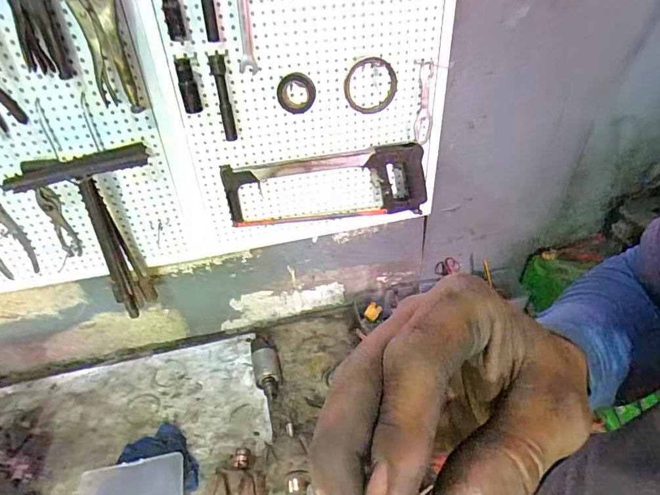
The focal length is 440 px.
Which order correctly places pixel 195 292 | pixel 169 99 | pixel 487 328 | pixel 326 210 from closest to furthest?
pixel 487 328
pixel 169 99
pixel 326 210
pixel 195 292

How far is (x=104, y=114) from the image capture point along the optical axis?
2.269ft

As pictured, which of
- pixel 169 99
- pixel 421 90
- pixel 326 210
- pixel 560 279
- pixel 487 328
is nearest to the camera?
pixel 487 328

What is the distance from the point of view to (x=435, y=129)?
88.2 centimetres

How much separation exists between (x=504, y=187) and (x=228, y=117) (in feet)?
2.304

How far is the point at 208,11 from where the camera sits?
0.637 meters

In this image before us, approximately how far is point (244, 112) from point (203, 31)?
141 millimetres

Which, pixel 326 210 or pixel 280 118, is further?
pixel 326 210

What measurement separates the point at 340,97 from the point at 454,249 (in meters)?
0.552

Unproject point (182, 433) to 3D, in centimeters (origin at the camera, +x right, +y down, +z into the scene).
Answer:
(-29.5, 37.3, 87.9)

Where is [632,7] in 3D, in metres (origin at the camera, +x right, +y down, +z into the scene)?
(0.574, -0.455, 0.831)

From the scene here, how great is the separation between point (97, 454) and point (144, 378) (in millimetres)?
179

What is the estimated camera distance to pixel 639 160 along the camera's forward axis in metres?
1.149

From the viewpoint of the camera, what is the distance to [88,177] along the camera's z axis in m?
0.746

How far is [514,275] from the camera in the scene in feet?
4.080

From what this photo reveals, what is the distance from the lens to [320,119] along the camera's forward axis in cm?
79.5

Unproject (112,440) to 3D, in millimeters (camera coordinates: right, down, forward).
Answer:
(-431, 383, 869)

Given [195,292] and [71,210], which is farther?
[195,292]

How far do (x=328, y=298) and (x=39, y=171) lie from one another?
2.303 feet

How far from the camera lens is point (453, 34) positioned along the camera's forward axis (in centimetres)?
81.6

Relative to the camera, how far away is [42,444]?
0.847 metres

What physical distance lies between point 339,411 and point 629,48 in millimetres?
1088

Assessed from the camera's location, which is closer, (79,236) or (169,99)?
(169,99)
